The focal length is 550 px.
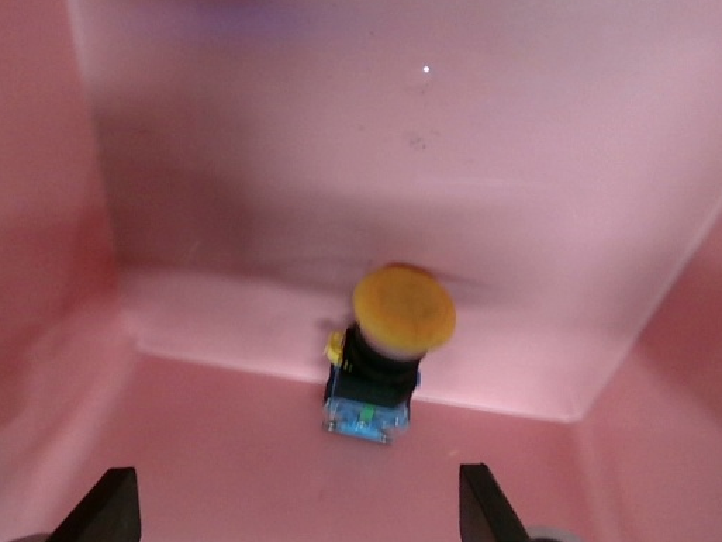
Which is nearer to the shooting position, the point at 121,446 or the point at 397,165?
the point at 397,165

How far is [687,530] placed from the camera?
7.09 inches

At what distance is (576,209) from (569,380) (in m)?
0.090

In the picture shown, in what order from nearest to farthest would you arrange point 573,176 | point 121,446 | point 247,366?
point 573,176 → point 121,446 → point 247,366

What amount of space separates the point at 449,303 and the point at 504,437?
0.098 metres

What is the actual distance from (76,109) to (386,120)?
108mm

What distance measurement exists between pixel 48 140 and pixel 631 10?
0.184 meters

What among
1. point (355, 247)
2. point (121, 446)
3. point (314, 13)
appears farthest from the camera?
point (121, 446)

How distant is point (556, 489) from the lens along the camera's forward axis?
0.828 feet

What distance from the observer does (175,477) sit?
0.748 feet

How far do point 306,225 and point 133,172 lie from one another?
0.068 metres

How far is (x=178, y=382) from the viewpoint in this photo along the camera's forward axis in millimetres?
260

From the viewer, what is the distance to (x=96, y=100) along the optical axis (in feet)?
0.606

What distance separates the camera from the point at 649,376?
209 millimetres

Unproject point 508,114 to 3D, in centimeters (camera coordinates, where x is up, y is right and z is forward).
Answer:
(5.0, 4.7, 17.6)

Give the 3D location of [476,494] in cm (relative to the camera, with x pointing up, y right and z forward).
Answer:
(-5.4, 2.8, 13.1)

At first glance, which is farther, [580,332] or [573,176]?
[580,332]

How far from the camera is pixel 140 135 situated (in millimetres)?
191

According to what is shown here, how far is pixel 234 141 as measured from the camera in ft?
0.623

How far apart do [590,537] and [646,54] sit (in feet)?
0.612

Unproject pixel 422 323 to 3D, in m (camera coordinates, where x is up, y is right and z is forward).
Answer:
(-0.019, 0.022, 0.197)

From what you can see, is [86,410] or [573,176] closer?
[573,176]

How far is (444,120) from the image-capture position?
179 millimetres
